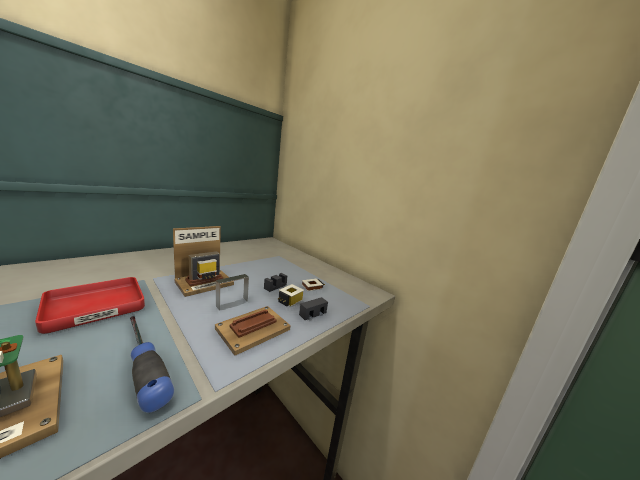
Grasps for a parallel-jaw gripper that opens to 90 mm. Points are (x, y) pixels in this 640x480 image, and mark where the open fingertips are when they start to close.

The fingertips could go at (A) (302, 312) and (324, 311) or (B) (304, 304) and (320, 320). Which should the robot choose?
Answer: B

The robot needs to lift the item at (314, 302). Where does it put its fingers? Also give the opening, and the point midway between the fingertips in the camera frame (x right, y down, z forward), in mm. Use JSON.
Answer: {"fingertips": [[294, 316], [331, 308]], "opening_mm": 88, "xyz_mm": [-12, 146, 462]}

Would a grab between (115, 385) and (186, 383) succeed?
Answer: Yes

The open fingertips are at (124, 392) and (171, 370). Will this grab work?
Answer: Yes

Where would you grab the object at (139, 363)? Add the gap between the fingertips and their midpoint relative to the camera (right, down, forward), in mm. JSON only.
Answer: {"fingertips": [[121, 390], [174, 368]], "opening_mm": 52, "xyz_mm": [-208, 169, 279]}

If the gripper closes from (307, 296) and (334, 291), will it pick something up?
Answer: No

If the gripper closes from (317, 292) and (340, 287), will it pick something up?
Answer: No

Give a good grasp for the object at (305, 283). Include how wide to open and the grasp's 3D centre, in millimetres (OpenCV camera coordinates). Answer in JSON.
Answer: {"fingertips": [[300, 289], [327, 285]], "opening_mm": 76, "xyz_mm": [-14, 119, 577]}

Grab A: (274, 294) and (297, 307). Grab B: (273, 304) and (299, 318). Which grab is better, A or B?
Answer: A

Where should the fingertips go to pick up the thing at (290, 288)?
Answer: [[277, 291], [304, 305]]

